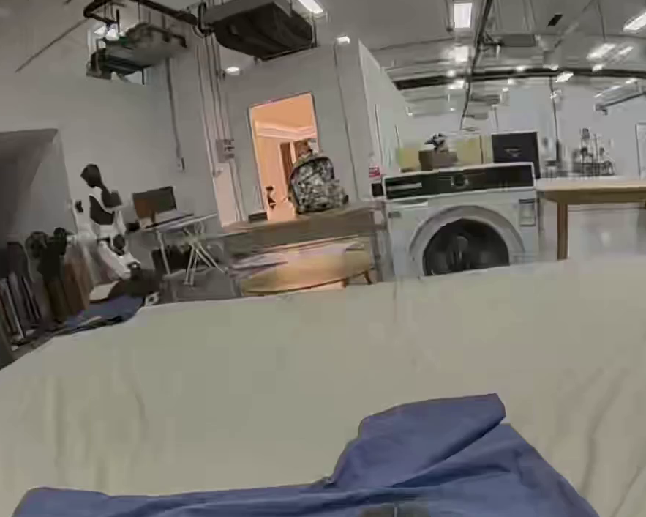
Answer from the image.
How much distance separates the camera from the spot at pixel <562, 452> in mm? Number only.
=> 342
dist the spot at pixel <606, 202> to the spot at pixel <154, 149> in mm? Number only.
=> 6354
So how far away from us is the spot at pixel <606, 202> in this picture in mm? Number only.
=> 1366
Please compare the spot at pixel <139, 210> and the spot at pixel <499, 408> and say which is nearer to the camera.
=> spot at pixel <499, 408>
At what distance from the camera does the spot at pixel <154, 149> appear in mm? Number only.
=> 6256
